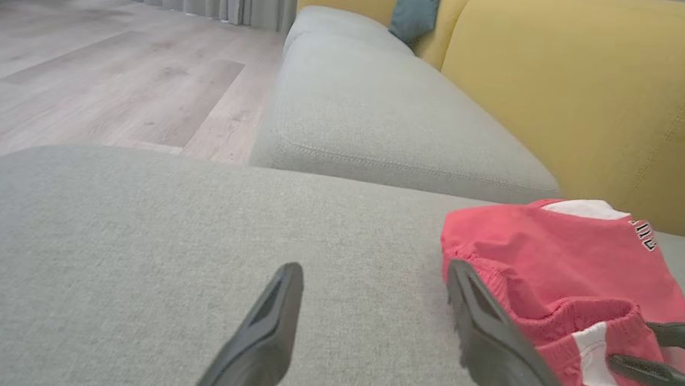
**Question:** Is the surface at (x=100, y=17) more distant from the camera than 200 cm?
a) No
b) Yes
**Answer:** b

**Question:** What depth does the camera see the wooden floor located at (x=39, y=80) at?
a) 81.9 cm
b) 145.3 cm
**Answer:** b

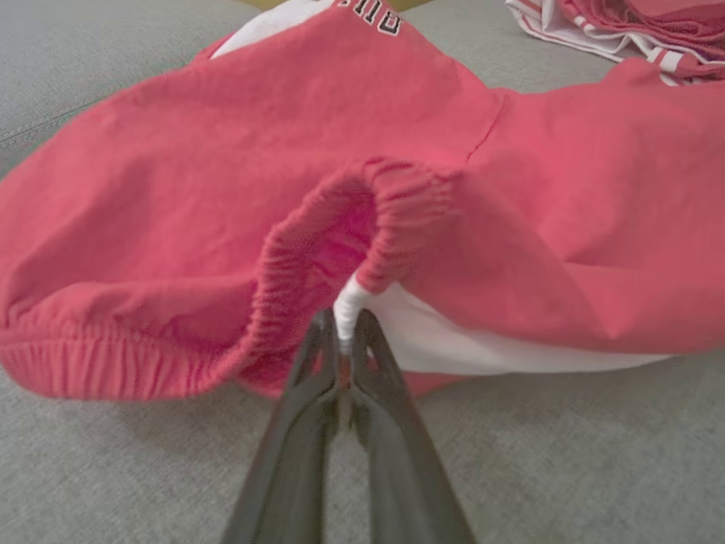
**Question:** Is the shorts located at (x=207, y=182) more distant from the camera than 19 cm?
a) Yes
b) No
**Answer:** b

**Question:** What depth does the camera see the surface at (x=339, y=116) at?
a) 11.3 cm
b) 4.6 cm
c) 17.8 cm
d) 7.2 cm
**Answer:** c

